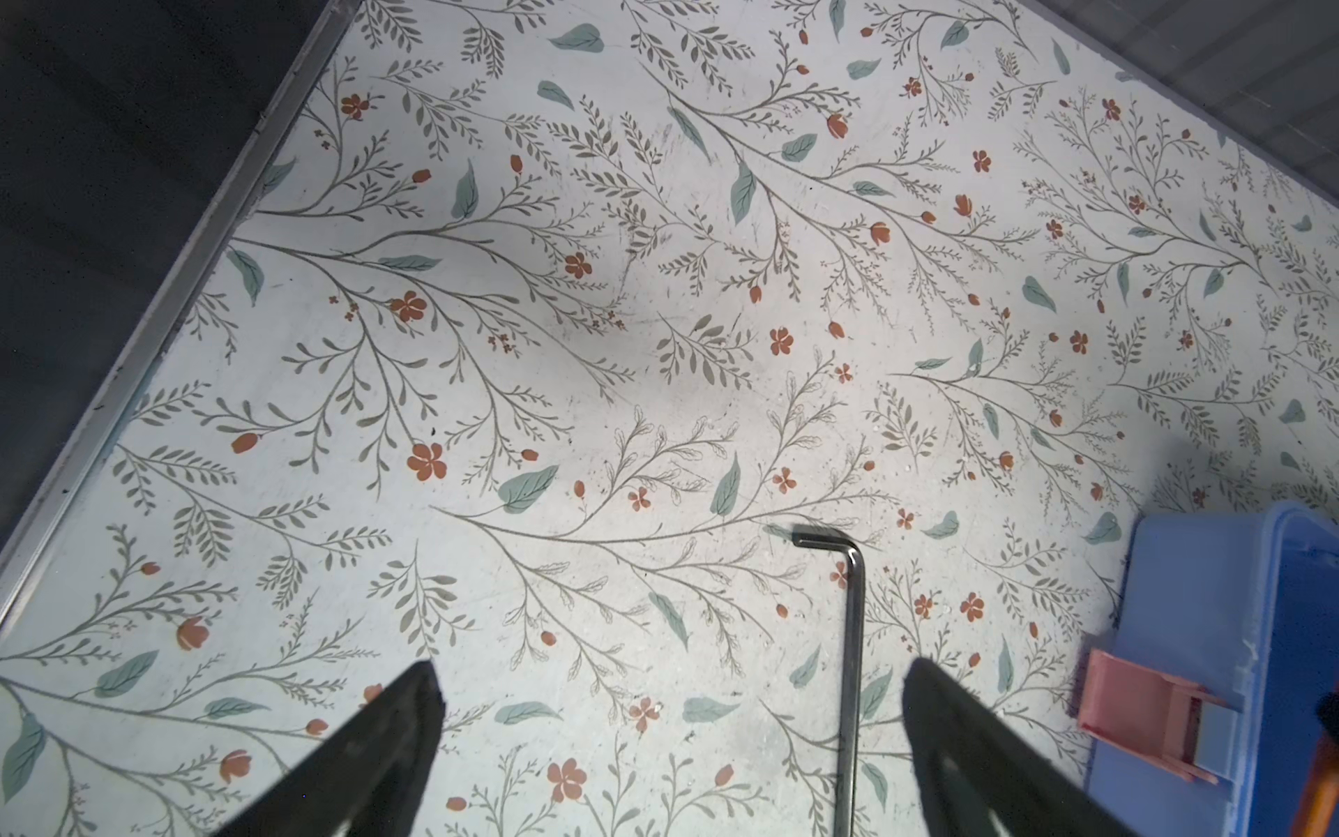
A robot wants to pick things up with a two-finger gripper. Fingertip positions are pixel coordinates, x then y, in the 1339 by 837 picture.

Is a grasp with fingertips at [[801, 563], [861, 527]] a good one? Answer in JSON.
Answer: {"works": false, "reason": "slips"}

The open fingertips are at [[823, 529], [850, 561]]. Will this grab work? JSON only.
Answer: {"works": false, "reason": "slips"}

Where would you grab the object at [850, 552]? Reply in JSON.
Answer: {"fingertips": [[822, 571], [829, 515]]}

